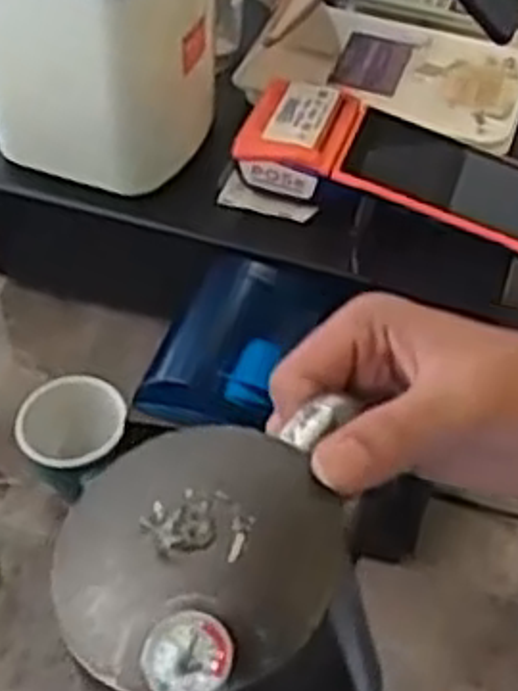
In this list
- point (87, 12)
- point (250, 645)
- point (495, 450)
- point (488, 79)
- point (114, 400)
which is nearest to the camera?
point (250, 645)

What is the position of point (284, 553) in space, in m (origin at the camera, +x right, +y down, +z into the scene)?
(0.008, 0.061, 0.341)

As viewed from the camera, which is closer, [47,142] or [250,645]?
[250,645]

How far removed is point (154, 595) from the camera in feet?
1.10

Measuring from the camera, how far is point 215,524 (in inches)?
13.60

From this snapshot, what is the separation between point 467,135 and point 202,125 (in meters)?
0.18

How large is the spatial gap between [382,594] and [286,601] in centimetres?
33.0

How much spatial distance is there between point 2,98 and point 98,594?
452mm

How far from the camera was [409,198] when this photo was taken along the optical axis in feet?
2.25

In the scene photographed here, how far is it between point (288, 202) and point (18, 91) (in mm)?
182

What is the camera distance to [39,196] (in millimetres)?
744

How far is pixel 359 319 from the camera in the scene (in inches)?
15.98

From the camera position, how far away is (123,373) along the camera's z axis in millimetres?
800

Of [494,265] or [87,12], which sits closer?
[87,12]

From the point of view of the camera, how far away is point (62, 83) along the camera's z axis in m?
0.66

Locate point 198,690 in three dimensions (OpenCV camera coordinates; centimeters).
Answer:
(-1.6, 9.2, 31.8)

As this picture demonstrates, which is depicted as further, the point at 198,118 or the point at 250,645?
the point at 198,118

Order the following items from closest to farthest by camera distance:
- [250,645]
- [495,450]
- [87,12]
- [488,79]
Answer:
[250,645], [495,450], [87,12], [488,79]

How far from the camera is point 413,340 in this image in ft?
1.31

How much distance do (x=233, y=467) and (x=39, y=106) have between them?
404 mm

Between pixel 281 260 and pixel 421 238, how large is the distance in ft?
0.29

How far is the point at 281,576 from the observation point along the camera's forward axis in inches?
13.27

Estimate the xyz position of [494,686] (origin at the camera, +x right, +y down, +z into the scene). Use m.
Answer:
(0.130, 0.186, 0.630)
